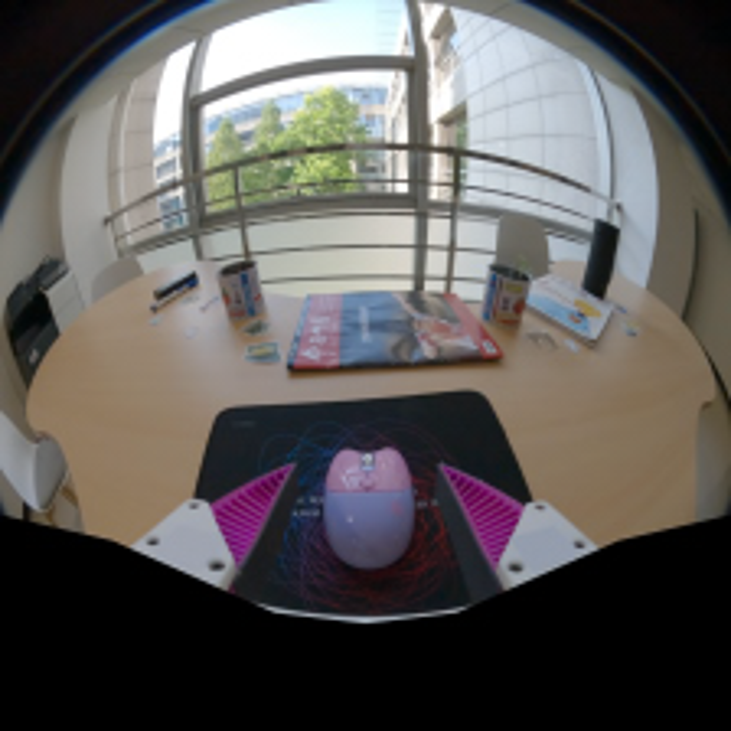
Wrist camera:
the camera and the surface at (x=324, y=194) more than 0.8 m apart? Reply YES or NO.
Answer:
YES
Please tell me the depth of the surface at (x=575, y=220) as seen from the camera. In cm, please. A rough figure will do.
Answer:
Roughly 146 cm
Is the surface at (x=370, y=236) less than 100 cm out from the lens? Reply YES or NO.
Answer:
NO
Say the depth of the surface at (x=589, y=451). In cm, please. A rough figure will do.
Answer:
Roughly 23 cm
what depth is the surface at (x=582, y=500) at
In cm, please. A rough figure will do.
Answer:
Roughly 19 cm
